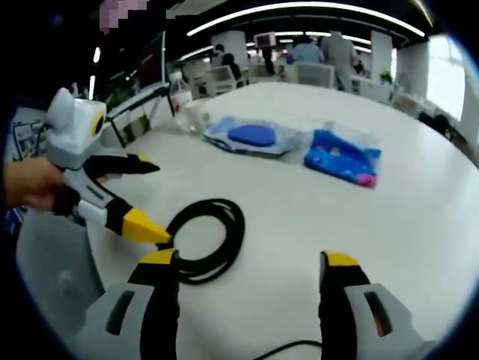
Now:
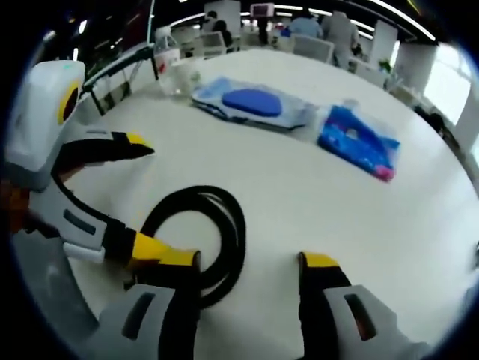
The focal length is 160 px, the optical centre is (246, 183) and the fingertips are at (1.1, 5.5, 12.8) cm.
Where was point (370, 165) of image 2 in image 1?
[352, 175]
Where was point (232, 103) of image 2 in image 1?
[235, 138]
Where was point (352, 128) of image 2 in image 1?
[335, 146]
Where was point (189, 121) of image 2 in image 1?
[202, 153]
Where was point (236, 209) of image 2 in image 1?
[236, 212]
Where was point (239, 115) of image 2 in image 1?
[240, 148]
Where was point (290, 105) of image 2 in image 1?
[282, 135]
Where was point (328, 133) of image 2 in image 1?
[313, 154]
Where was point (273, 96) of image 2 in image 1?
[269, 129]
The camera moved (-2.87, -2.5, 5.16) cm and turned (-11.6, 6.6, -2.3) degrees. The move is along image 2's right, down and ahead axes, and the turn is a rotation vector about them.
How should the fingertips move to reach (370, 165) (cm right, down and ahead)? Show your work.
Match in image 1: (352, 175)
Lens distortion: too large to triangulate
Depth ≈ 16.9 cm
Right of the camera ≈ 17.1 cm
Down from the camera ≈ -2.5 cm
From the fingertips = (right, down, depth) − fingertips = (17.1, -2.5, 16.9) − (1.1, 5.5, 12.8) = (16.0, -8.0, 4.1) cm
Between the fingers? no
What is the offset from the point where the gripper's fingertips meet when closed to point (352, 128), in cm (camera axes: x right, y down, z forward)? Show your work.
Match in image 1: (335, 146)
Lens distortion: too large to triangulate
Depth ≈ 19.1 cm
Right of the camera ≈ 16.0 cm
Down from the camera ≈ -8.2 cm
From the fingertips = (right, down, depth) − fingertips = (16.0, -8.2, 19.1) − (1.1, 5.5, 12.8) = (14.9, -13.7, 6.3) cm
Between the fingers? no
